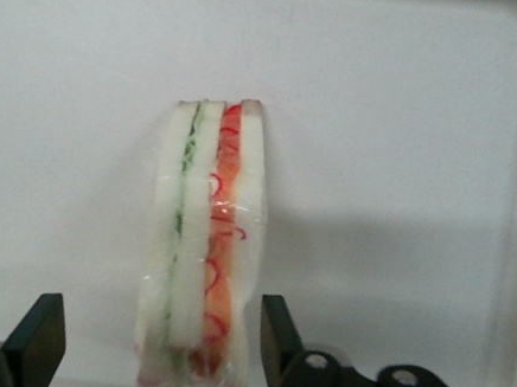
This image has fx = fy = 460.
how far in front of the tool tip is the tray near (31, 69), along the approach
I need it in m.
0.117
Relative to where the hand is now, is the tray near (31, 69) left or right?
left
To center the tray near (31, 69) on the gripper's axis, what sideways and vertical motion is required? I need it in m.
left: 0.084 and up: 0.089
